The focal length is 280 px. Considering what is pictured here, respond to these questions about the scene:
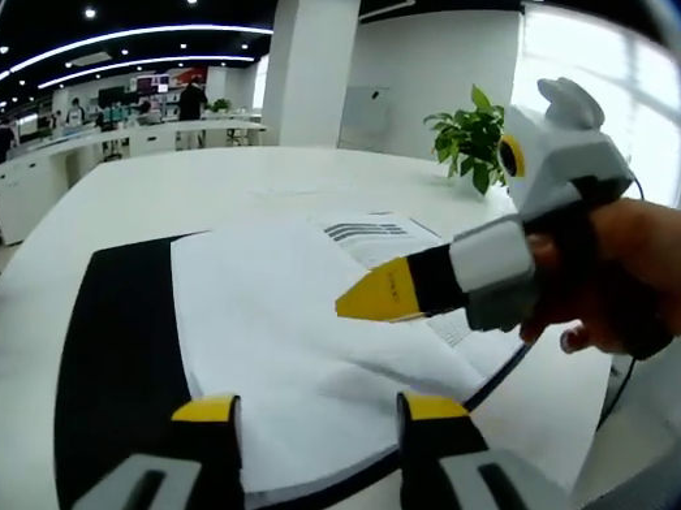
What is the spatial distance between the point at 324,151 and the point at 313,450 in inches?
41.74

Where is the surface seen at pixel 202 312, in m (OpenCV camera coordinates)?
(-0.109, 0.045, 0.194)

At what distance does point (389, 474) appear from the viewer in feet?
0.372

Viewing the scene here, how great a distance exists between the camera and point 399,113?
286.6cm

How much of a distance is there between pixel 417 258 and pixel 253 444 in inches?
5.03

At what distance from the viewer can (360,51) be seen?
315.2cm

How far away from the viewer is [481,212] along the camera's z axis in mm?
646

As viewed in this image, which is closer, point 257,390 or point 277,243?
point 257,390

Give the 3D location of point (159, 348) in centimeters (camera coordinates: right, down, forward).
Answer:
(-12.8, 6.5, 15.6)

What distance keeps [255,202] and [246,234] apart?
12.9 cm

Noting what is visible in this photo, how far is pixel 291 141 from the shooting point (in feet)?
8.663

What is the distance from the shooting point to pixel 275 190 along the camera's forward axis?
0.495m

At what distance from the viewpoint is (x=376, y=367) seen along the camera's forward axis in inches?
6.84

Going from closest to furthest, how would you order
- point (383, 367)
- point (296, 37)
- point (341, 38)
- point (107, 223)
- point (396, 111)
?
point (383, 367)
point (107, 223)
point (296, 37)
point (341, 38)
point (396, 111)

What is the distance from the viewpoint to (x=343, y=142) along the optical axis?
3678 mm

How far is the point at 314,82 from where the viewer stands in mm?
2422

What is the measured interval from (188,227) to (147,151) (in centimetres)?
199.6

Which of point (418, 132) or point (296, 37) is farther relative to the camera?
point (418, 132)

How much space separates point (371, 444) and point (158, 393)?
133mm

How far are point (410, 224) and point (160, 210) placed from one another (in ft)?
1.307

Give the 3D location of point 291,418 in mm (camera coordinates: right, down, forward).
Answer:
(-27, 93, 134)

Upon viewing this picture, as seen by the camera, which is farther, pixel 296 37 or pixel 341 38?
pixel 341 38

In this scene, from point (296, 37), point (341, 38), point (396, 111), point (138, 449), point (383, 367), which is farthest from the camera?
point (396, 111)
